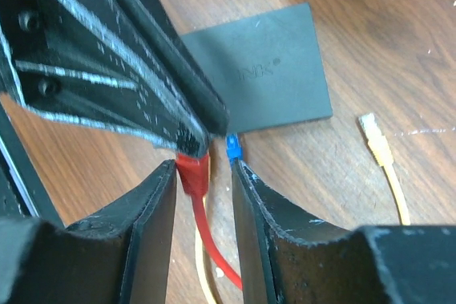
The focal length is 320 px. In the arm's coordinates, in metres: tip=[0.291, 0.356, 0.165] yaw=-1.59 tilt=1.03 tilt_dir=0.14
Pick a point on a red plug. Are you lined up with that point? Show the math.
Red plug: at (193, 175)
Where the gripper would land if lowered straight down: (203, 165)
Offset right in the picture ≈ -0.001 m
Offset up in the picture ≈ -0.004 m
Picture right, in the arm's axes = (cos(yaw), sin(yaw)) = (cos(-1.59), sin(-1.59)) = (-0.019, -1.000)
Picture up, in the arm's axes = (-sin(yaw), cos(yaw)) = (1.000, -0.019)
Move = offset right * picture right + offset up * picture up = -0.001 * (-0.019, -1.000) + (-0.004) * (1.000, -0.019) = (-0.004, 0.001) m
Goal = tip + move = (0.291, 0.356) + (-0.004, 0.001) = (0.287, 0.357) m
Length of the move = sqrt((-0.004)^2 + 0.001^2) = 0.004 m
Lined up (within 0.02 m)? 0.004 < 0.02, so yes
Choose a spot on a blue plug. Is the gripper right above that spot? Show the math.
Blue plug: at (233, 147)
Where the gripper would land if lowered straight down: (203, 165)
Offset right in the picture ≈ -0.007 m, ignoring height (the point only appears right of the landing spot because of the viewpoint)
Offset up in the picture ≈ 0.019 m
Picture right, in the arm's axes = (cos(yaw), sin(yaw)) = (cos(-1.59), sin(-1.59)) = (-0.019, -1.000)
Picture up, in the arm's axes = (-sin(yaw), cos(yaw)) = (1.000, -0.019)
Move = offset right * picture right + offset up * picture up = -0.007 * (-0.019, -1.000) + 0.019 * (1.000, -0.019) = (0.019, 0.007) m
Goal = tip + move = (0.291, 0.356) + (0.019, 0.007) = (0.310, 0.363) m
Length of the move = sqrt(0.019^2 + 0.007^2) = 0.02025 m
Lined up (within 0.02 m)? 0.02025 >= 0.02, so no
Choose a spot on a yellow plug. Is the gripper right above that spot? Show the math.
Yellow plug: at (373, 135)
Where the gripper would land if lowered straight down: (203, 165)
Offset right in the picture ≈ 0.108 m
Offset up in the picture ≈ 0.027 m
Picture right, in the arm's axes = (cos(yaw), sin(yaw)) = (cos(-1.59), sin(-1.59)) = (-0.019, -1.000)
Picture up, in the arm's axes = (-sin(yaw), cos(yaw)) = (1.000, -0.019)
Move = offset right * picture right + offset up * picture up = 0.108 * (-0.019, -1.000) + 0.027 * (1.000, -0.019) = (0.025, -0.109) m
Goal = tip + move = (0.291, 0.356) + (0.025, -0.109) = (0.316, 0.247) m
Length of the move = sqrt(0.025^2 + (-0.109)^2) = 0.112 m
Lined up (within 0.02 m)? 0.112 >= 0.02, so no
